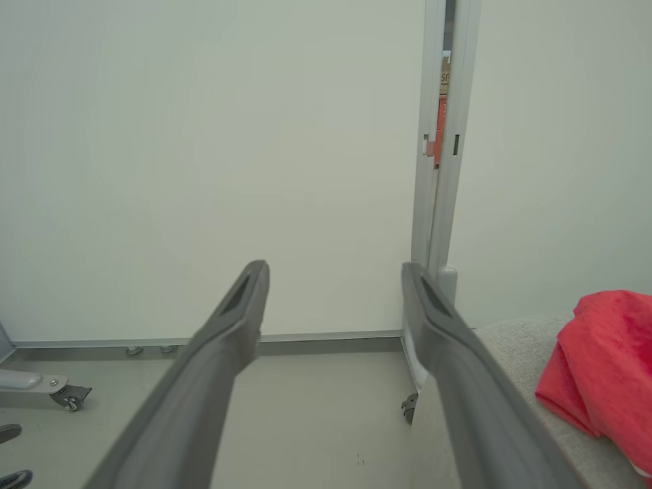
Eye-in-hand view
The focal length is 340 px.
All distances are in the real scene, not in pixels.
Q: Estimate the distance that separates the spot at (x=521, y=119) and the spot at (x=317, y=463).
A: around 0.687 m
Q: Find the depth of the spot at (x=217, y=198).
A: around 0.623 m
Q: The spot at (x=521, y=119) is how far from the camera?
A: around 0.568 m
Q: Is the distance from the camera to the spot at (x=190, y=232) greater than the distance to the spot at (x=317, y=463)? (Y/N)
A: Y
